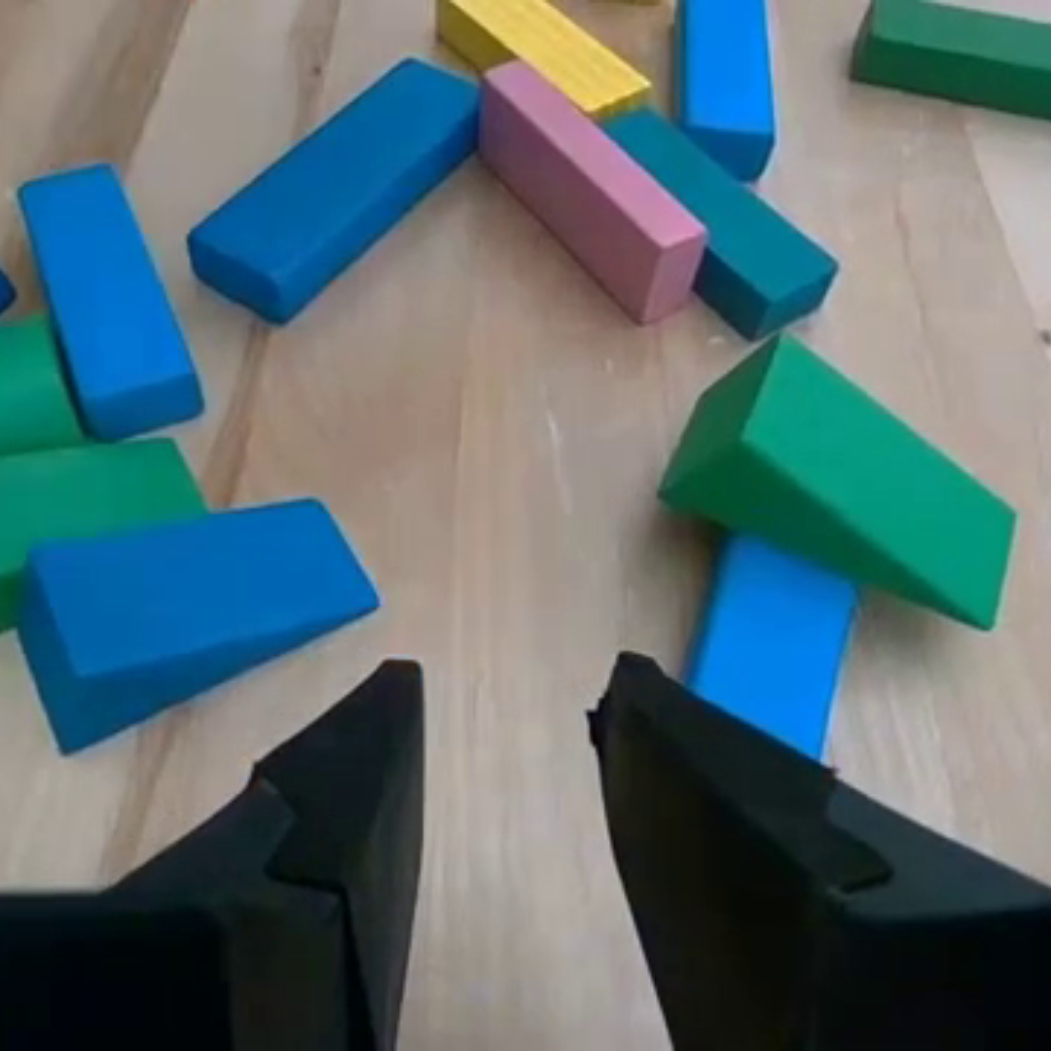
the on-screen vertical direction for getting the red block near x=608, y=208 to the green block near x=804, y=468 is down
The green block near x=804, y=468, when compared with the red block near x=608, y=208 in the photo, sits on the right.
To reach the red block near x=608, y=208, the blue block near x=302, y=220 would have to move horizontally in the image, toward the right.
Sliding the green block near x=804, y=468 over to the blue block near x=302, y=220 would move it in the image in this vertical direction: up.
